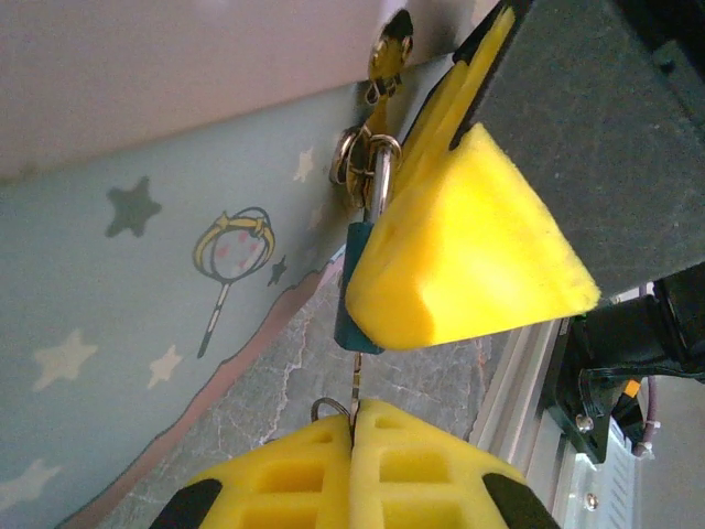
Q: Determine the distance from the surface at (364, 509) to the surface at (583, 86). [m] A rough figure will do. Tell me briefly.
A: My estimate is 0.07 m.
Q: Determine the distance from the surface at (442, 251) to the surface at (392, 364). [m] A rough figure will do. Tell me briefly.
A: My estimate is 0.18 m.
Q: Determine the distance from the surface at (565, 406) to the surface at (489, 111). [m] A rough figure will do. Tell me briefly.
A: My estimate is 0.31 m.
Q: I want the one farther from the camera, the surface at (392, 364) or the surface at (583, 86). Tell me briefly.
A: the surface at (392, 364)
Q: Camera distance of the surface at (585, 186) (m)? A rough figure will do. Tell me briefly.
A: Maybe 0.07 m.
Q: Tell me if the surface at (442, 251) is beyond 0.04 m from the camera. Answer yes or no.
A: Yes.
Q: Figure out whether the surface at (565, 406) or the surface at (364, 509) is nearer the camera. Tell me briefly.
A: The surface at (364, 509) is closest.
